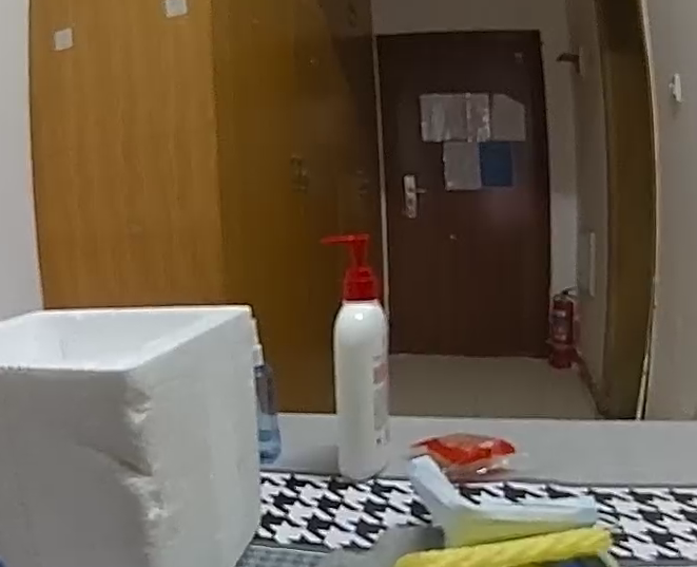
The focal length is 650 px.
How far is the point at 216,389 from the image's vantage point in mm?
361

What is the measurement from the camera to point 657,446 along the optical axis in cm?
56.5

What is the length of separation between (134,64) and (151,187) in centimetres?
34.5

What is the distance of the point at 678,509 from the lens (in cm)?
43.7

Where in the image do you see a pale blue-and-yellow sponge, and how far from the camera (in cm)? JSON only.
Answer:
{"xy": [495, 521], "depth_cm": 35.2}

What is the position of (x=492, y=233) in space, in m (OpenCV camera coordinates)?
(0.902, -0.320, 3.970)

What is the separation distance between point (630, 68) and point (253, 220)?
1.900 metres

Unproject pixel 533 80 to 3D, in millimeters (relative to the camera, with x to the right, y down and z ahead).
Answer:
(1161, -1280, 3800)

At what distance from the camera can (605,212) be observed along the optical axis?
2922mm

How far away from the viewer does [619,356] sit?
2.807 metres

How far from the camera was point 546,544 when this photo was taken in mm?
321

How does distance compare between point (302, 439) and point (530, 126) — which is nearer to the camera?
point (302, 439)

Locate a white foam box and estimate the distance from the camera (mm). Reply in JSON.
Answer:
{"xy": [79, 472], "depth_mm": 276}

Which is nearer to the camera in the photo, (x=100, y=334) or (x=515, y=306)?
(x=100, y=334)

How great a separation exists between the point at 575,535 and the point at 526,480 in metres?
0.193

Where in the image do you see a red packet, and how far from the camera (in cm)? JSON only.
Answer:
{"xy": [464, 451], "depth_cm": 52.3}

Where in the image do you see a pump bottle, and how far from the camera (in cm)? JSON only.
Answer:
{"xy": [361, 382], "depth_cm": 51.2}

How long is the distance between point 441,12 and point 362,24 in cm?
59.6

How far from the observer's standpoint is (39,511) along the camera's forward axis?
0.282m

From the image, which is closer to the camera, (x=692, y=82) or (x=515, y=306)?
(x=692, y=82)

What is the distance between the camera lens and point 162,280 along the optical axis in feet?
5.472
